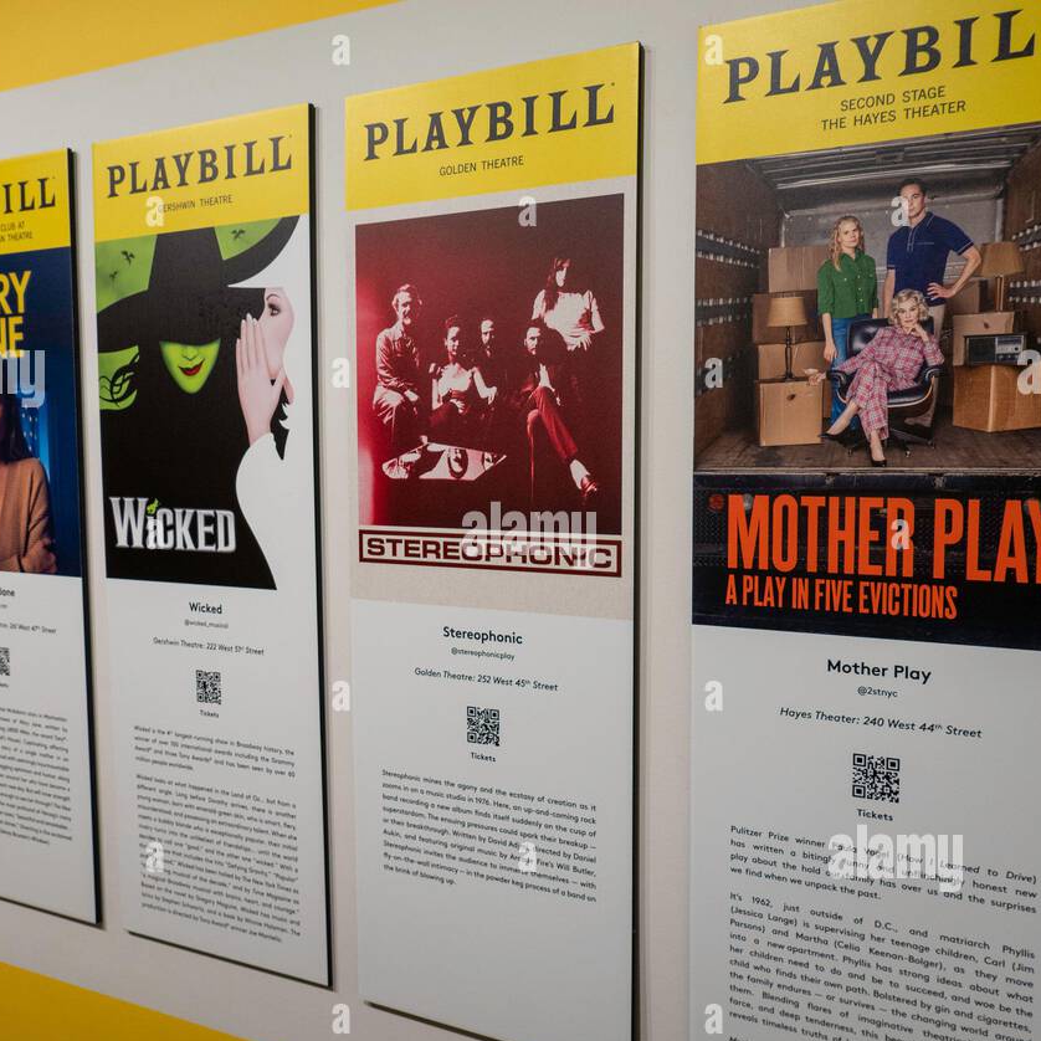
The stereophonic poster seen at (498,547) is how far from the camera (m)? around 1.36 m
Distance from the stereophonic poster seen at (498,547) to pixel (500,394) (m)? around 0.15 m
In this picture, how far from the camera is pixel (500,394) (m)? around 1.34 m
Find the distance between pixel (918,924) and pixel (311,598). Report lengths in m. around 0.71 m
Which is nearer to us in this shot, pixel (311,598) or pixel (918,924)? pixel (918,924)
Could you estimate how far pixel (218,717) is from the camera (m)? around 1.57 m
